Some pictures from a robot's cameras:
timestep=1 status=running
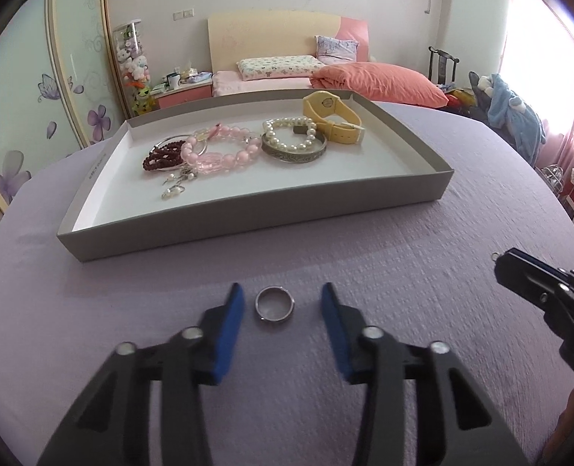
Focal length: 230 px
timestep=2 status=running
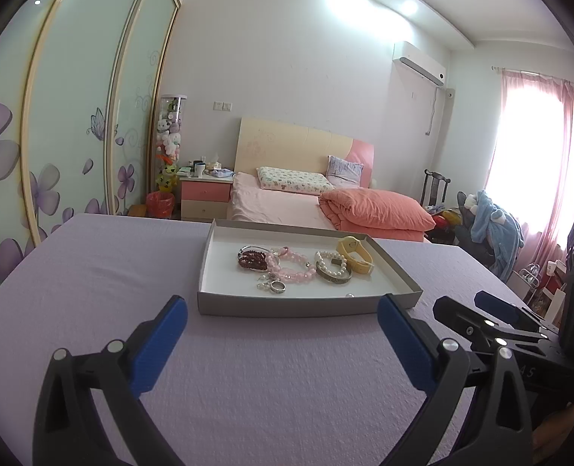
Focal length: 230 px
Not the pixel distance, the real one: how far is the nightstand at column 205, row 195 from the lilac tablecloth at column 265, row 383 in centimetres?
~191 centimetres
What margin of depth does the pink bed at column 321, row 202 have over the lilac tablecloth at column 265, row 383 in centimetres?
Looks like 151 centimetres.
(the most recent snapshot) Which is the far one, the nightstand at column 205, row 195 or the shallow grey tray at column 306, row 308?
It would be the nightstand.
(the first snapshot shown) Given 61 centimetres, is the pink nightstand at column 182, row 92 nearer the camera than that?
No.
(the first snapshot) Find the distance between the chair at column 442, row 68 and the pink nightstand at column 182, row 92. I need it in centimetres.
252 centimetres
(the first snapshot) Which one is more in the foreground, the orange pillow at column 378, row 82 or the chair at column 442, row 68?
Pretty sure it's the orange pillow.
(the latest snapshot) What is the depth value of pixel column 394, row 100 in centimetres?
I'd estimate 222 centimetres.
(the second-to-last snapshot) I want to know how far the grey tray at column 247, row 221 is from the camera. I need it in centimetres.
Around 14 centimetres.
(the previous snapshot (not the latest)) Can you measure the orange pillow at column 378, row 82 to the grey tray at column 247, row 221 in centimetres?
Looks like 114 centimetres.
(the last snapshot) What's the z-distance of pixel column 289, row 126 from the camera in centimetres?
Approximately 209 centimetres.
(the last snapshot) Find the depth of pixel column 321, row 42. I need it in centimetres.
179 centimetres, roughly.
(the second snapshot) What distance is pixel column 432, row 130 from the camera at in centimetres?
It's 250 centimetres away.
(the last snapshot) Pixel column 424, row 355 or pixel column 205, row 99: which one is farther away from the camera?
I think pixel column 205, row 99.
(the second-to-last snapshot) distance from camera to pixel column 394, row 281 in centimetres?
About 13 centimetres from the camera.
